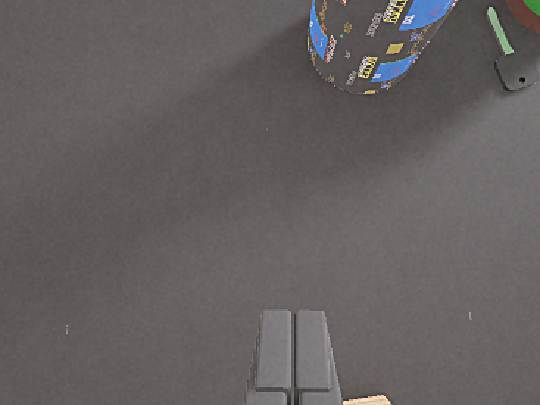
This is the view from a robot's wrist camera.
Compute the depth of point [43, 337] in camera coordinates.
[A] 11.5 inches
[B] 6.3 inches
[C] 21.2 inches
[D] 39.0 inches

[A]

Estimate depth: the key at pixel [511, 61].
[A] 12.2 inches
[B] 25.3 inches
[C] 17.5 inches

[A]

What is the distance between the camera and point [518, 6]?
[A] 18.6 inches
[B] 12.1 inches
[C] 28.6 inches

[B]

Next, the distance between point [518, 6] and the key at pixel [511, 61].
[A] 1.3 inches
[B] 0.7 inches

[A]

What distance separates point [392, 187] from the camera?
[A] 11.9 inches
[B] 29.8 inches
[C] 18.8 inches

[A]

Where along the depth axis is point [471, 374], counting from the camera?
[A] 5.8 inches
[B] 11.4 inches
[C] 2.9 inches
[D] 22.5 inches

[B]

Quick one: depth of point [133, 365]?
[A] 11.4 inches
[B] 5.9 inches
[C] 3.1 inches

[A]

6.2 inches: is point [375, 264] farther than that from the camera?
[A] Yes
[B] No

[A]

